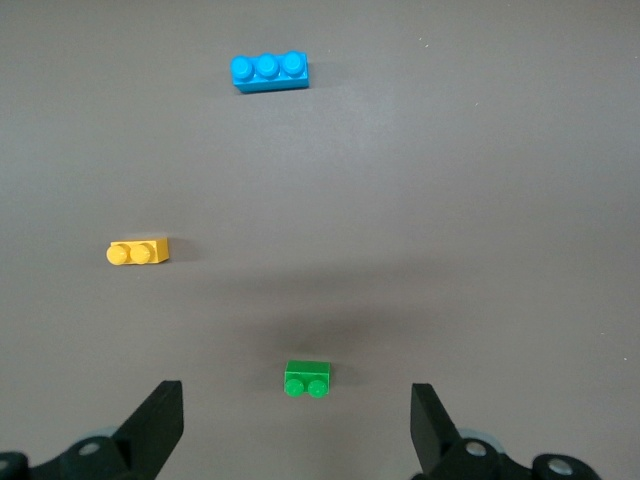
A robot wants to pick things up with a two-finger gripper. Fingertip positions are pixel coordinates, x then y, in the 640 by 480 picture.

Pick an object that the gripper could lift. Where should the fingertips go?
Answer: [[140, 232], [143, 267]]

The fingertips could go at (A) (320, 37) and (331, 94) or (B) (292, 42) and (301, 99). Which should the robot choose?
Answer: B

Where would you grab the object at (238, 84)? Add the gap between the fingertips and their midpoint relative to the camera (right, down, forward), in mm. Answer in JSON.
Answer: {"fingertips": [[272, 46], [282, 99]], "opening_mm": 67, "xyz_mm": [-58, -218, 492]}

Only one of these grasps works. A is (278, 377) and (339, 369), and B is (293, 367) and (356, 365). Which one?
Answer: A

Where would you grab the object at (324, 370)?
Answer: [[277, 375], [338, 375]]

